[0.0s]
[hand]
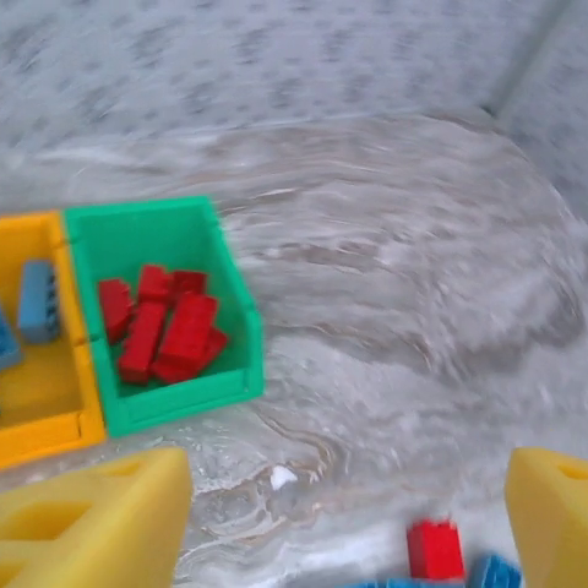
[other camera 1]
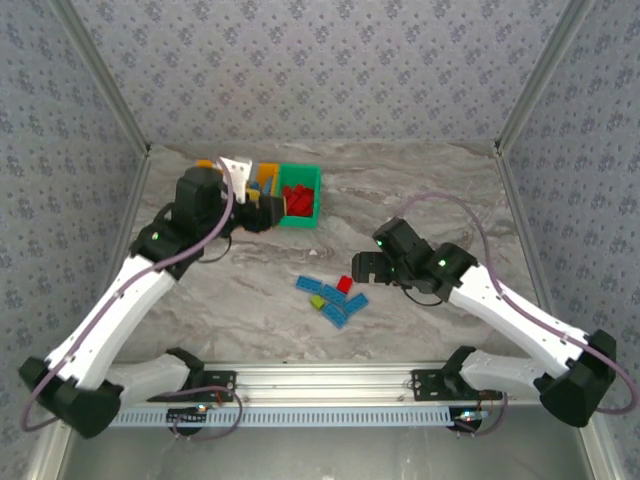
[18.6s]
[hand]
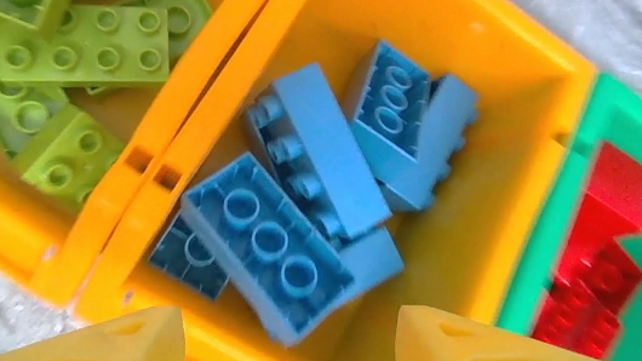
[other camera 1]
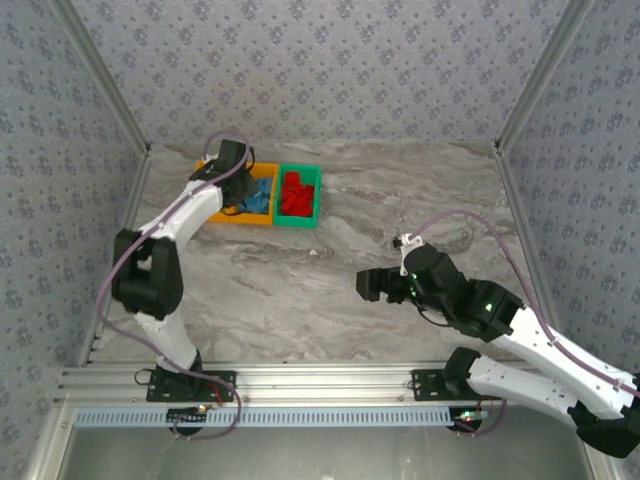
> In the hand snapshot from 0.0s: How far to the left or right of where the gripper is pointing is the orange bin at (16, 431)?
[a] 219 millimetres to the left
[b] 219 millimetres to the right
[a] 219 millimetres to the left
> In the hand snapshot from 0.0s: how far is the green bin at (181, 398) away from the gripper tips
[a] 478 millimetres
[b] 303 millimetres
[b] 303 millimetres
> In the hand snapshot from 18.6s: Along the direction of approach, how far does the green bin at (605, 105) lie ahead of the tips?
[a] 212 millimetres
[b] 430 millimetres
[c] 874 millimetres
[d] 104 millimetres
[d] 104 millimetres
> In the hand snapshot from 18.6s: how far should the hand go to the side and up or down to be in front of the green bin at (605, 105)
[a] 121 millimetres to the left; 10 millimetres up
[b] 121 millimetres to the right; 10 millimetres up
[b] 121 millimetres to the right; 10 millimetres up
